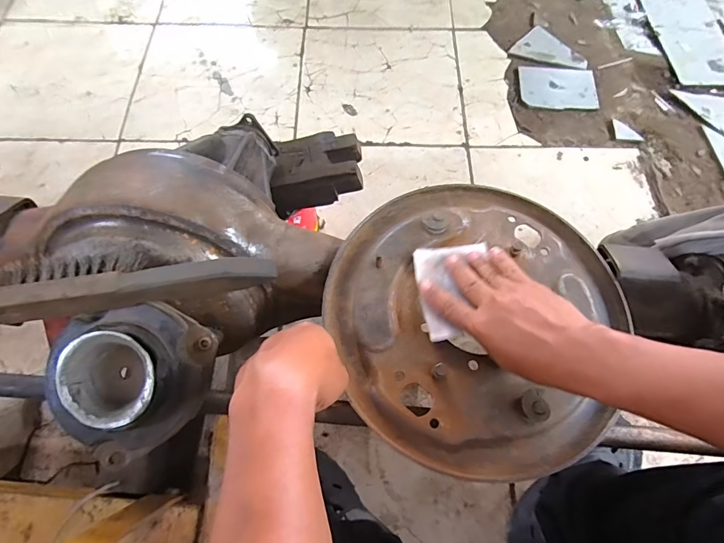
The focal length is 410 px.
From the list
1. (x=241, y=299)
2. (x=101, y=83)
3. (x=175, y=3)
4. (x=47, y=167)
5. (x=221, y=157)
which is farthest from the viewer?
(x=175, y=3)

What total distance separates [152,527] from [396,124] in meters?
0.856

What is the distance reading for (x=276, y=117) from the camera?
935 millimetres

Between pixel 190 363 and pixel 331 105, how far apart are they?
759mm

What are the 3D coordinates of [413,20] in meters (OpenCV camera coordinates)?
(0.135, -0.652, 1.049)

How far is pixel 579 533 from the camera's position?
50.8 centimetres

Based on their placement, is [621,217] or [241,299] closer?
[241,299]

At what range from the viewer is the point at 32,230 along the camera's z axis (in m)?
0.422

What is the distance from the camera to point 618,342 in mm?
287

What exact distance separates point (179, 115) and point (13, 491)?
2.444 feet

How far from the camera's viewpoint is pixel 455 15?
1.058m

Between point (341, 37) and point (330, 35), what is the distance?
1.05 inches

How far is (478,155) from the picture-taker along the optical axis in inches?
35.88

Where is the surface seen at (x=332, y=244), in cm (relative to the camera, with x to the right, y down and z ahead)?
(-3.2, -2.9, 44.7)

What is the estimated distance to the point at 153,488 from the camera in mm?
525

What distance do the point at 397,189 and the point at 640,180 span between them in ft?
1.763

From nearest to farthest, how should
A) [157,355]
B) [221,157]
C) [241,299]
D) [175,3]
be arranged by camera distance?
[157,355] → [241,299] → [221,157] → [175,3]

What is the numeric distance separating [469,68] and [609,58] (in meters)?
0.364

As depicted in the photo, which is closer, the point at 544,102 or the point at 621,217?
the point at 621,217

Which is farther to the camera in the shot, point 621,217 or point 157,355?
point 621,217

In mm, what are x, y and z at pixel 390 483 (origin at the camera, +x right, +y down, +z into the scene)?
(47, 345, 660)

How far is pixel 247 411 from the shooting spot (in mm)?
240

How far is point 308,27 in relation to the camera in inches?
40.61
